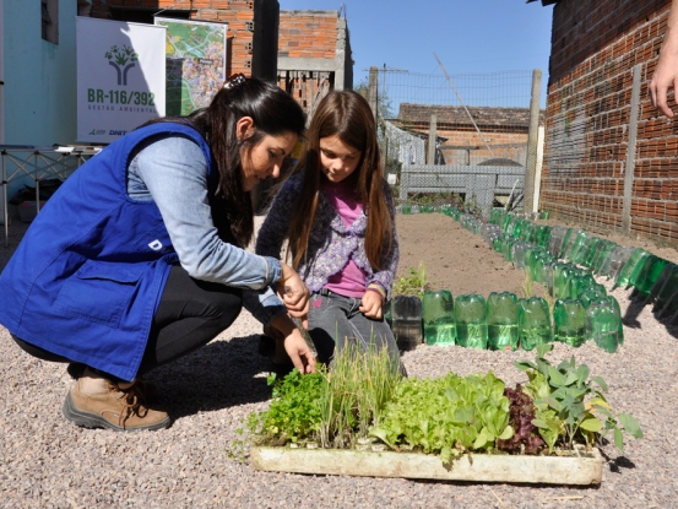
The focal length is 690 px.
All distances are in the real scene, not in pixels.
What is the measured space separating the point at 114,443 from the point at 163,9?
9925 mm

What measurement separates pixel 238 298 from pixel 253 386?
1.96 ft

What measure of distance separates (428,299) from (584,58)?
6.29m

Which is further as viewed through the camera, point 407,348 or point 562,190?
point 562,190

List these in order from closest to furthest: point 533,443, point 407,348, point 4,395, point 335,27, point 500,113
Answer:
point 533,443 → point 4,395 → point 407,348 → point 335,27 → point 500,113

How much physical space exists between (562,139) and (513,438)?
312 inches

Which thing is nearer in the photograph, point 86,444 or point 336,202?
point 86,444

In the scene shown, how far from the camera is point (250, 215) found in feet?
8.29

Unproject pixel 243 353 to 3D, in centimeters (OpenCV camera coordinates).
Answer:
(-48, 50, 350)

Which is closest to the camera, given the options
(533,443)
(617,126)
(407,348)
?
(533,443)

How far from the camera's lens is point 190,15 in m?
10.9

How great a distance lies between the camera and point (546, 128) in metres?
10.1

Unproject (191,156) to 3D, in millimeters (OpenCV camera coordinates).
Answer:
(-476, -317, 2233)

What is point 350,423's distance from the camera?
224 cm

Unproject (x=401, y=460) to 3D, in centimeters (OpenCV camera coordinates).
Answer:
(19, 62, 208)

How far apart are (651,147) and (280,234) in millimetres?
4543

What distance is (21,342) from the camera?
2368 millimetres

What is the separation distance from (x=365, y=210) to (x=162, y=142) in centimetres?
113

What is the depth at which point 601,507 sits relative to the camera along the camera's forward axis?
1.97 metres

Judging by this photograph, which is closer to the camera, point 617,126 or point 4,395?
point 4,395

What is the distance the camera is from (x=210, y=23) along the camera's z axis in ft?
33.4

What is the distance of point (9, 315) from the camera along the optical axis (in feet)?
7.59

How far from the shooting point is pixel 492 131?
87.3 feet
